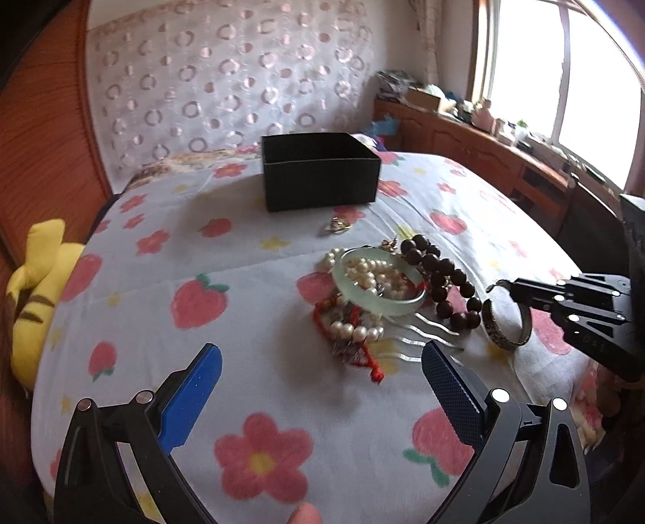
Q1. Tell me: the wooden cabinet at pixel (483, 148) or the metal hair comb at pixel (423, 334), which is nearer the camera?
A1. The metal hair comb.

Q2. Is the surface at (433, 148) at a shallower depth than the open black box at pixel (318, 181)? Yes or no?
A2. No.

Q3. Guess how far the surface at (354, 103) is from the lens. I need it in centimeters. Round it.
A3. Around 181 cm.

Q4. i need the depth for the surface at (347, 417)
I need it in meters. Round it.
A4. Around 0.12 m.

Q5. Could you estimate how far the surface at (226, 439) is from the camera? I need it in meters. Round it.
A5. Around 0.11 m.

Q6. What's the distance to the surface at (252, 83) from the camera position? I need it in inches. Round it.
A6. Around 57 in.

